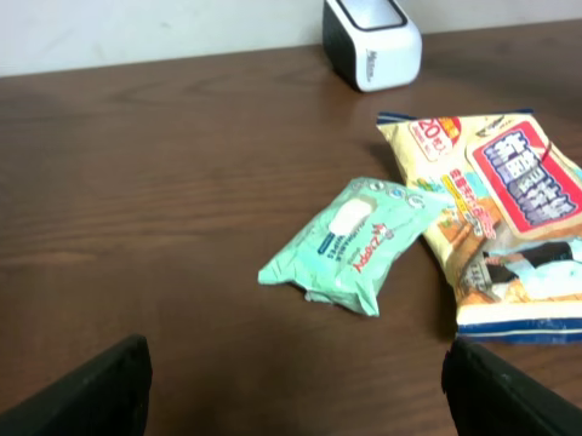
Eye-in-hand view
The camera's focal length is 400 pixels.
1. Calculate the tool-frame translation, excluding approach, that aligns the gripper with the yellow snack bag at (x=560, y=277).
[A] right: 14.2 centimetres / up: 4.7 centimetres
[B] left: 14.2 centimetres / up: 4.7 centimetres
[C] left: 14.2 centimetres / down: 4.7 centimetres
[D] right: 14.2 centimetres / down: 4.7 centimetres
[D]
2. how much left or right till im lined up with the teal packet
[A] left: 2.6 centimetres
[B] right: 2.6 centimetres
[B]
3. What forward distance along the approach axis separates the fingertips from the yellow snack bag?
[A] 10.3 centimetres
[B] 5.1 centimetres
[A]
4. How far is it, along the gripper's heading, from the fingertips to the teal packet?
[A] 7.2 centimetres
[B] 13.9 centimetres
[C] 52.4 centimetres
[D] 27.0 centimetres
[B]
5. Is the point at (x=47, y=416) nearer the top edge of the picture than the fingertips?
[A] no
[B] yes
[A]
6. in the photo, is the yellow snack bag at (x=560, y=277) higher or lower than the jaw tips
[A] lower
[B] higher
[B]
